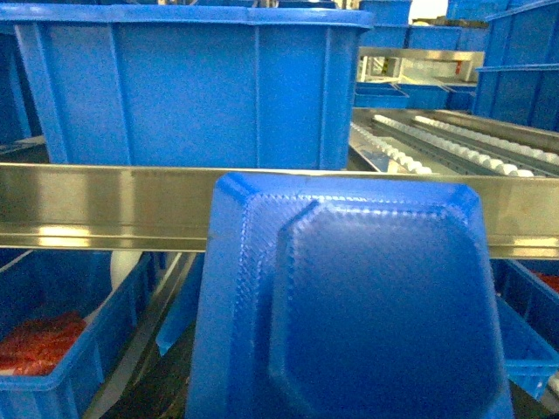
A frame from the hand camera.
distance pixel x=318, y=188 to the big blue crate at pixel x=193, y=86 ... 31.0 centimetres.
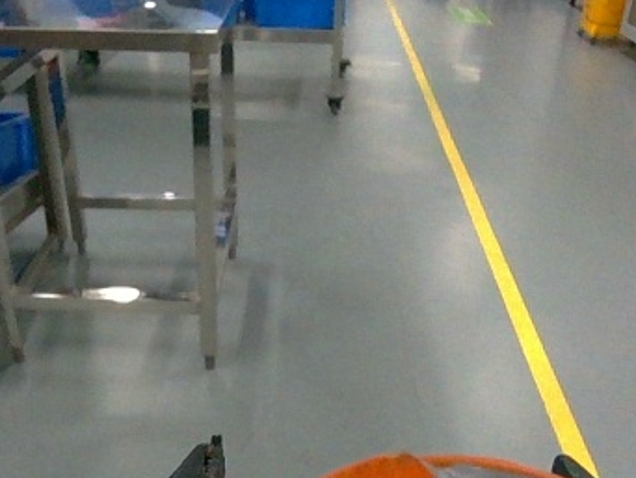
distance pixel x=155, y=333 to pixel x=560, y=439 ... 100.4 centimetres.
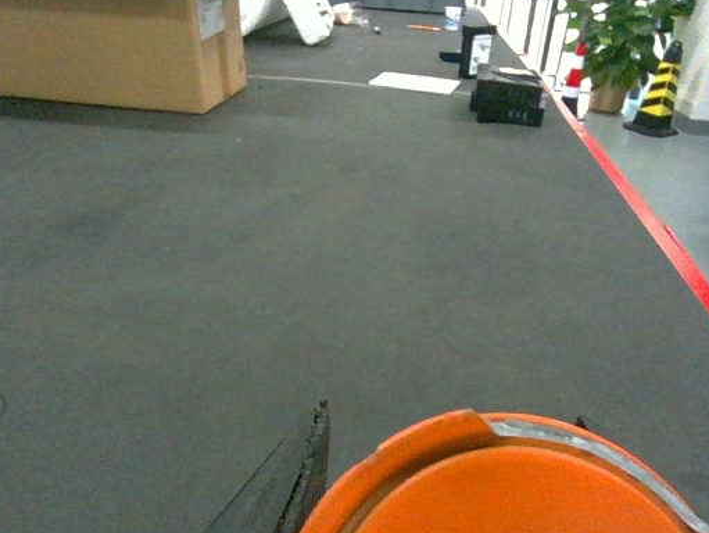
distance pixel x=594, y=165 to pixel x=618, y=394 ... 62.8 centimetres.
